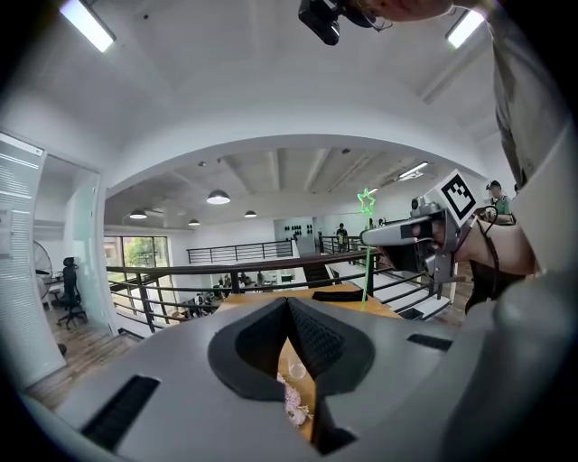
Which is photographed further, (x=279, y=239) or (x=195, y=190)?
(x=279, y=239)

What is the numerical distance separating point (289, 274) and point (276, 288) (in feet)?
20.37

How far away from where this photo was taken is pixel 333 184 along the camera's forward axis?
20.597ft

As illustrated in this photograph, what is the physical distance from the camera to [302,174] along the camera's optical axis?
210.57 inches

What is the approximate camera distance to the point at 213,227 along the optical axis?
21.898 feet

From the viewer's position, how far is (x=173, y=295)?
17.514ft

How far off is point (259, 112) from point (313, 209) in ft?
20.13

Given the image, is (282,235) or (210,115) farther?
(282,235)

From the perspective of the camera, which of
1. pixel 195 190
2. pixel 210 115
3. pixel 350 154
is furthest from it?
pixel 195 190

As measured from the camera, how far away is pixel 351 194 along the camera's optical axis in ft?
23.41

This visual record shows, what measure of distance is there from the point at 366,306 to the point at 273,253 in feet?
21.65

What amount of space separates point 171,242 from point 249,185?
4.78 metres

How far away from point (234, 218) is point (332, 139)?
6246 millimetres

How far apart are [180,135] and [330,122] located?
5.403 ft

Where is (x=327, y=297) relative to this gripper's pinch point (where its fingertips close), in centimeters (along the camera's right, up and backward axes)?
(25.3, -38.8, -72.2)

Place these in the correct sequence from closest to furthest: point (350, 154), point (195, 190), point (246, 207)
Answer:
point (350, 154) < point (195, 190) < point (246, 207)

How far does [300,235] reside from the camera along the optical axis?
7.31 metres

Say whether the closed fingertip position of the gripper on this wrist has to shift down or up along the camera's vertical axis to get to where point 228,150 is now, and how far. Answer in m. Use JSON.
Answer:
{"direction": "up", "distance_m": 0.884}

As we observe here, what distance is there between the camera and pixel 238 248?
22.622 feet

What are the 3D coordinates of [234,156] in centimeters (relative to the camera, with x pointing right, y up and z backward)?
(-155.5, 217.1, -351.7)

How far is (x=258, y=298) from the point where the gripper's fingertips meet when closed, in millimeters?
962

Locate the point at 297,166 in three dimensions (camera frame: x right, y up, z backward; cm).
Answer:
(35.2, 237.0, -469.3)

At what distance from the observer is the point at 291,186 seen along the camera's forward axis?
21.074ft

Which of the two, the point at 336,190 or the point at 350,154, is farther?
the point at 336,190

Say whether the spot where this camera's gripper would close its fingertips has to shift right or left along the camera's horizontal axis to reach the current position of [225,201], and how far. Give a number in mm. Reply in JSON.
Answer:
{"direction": "left", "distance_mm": 1444}

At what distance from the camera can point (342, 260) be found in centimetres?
115.5

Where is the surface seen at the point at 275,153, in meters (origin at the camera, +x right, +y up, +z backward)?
(-0.360, 2.315, -3.739)
